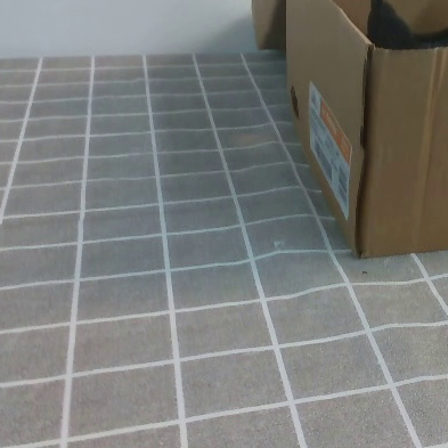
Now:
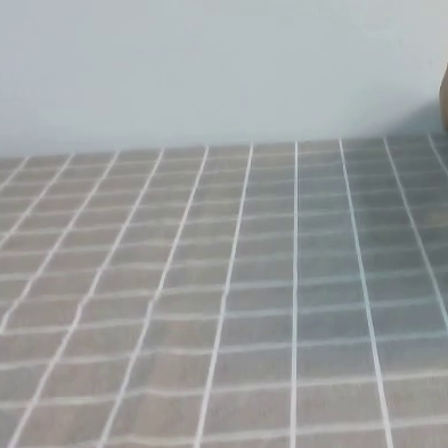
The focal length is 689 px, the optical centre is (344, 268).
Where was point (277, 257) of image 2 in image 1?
[63, 183]
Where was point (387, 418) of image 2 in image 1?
[177, 354]
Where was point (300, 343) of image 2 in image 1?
[83, 278]
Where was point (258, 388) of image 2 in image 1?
[30, 330]
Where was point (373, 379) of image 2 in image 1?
[165, 312]
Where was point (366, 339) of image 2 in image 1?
[160, 270]
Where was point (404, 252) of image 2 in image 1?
[208, 177]
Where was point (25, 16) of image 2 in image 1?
out of view
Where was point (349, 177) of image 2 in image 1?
[151, 96]
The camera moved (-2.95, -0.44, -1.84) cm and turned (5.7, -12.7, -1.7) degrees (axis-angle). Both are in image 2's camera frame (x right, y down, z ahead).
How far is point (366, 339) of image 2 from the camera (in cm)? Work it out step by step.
In image 1: (160, 270)
Lens distortion: small
Corrected for the turn = (160, 270) rotated by (-5.7, 12.7, 1.7) degrees = (316, 335)
Parallax in x = 316 - 366 = -50 px
Pixels from centre = 316 - 344 = -28 px
Depth = (focal length * move right - pixels from centre * move ahead) / parallax = (689 * (-2.95) - (-28) * (-1.84)) / (-50) = (-2032.55 - 51.52) / (-50) = -2084.07 / (-50) = 41.7 cm
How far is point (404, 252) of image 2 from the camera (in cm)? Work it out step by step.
In image 1: (208, 177)
Lens distortion: small
Corrected for the turn = (208, 177) rotated by (-5.7, 12.7, 1.7) degrees = (365, 246)
Parallax in x = 365 - 404 = -39 px
Pixels from centre = 365 - 344 = 21 px
Depth = (focal length * move right - pixels from centre * move ahead) / parallax = (689 * (-2.95) - 21 * (-1.84)) / (-39) = (-2032.55 - (-38.64)) / (-39) = -1993.91 / (-39) = 51.1 cm
